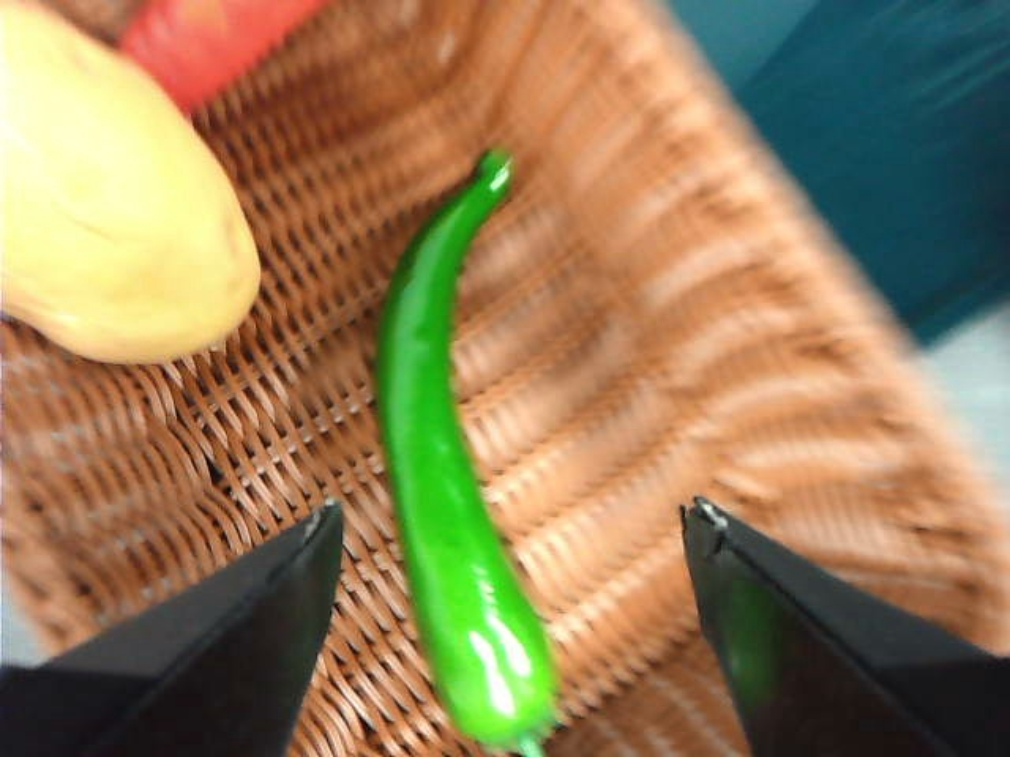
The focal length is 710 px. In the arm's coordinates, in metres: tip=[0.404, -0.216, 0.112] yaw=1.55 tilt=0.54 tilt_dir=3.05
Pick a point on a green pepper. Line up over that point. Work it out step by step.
Green pepper: at (442, 473)
Spot straight below the gripper: (506, 519)
Offset right in the image ≈ -0.017 m
Offset up in the image ≈ 0.012 m
Image right, in the arm's axes = (cos(yaw), sin(yaw)) = (cos(1.55), sin(1.55)) = (0.021, 1.000)
Image up, in the arm's axes = (-sin(yaw), cos(yaw)) = (-1.000, 0.021)
Move = offset right * image right + offset up * image up = -0.017 * (0.021, 1.000) + 0.012 * (-1.000, 0.021) = (-0.012, -0.017) m
Goal = tip + move = (0.404, -0.216) + (-0.012, -0.017) = (0.392, -0.233) m
Distance to move = sqrt((-0.012)^2 + (-0.017)^2) = 0.021 m
Lined up before moving (within 0.02 m)? 0.021 >= 0.02, so no
